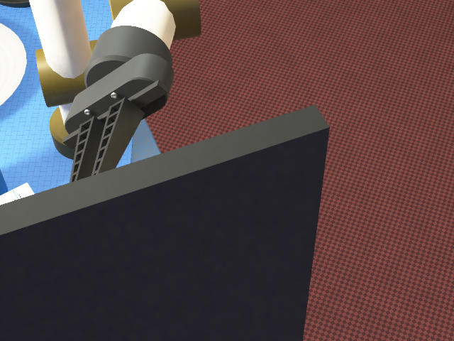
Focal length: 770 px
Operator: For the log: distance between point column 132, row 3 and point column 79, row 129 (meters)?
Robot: ~0.129 m
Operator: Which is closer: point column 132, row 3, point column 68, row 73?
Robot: Point column 132, row 3, by the look of it.
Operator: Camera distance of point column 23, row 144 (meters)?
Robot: That's 1.033 m.
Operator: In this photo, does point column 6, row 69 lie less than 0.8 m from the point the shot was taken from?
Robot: no
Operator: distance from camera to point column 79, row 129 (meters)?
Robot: The depth is 0.626 m.
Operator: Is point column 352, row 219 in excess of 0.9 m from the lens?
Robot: yes
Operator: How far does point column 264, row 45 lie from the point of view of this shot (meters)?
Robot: Roughly 2.493 m from the viewpoint.
